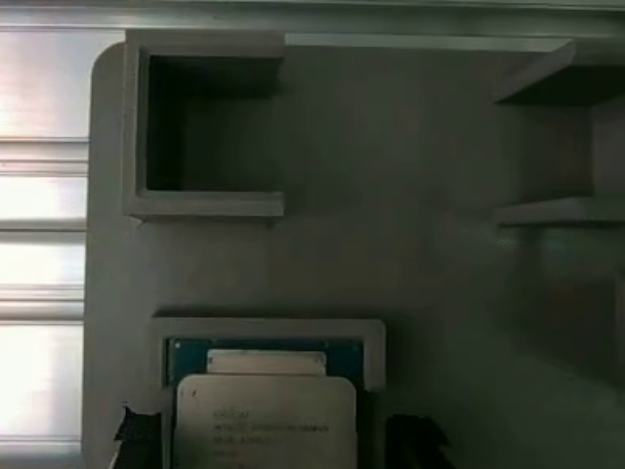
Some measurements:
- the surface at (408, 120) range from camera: 17.2 cm
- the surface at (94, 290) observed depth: 16.0 cm
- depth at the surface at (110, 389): 16.1 cm
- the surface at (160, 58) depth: 13.0 cm
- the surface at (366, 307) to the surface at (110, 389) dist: 6.9 cm
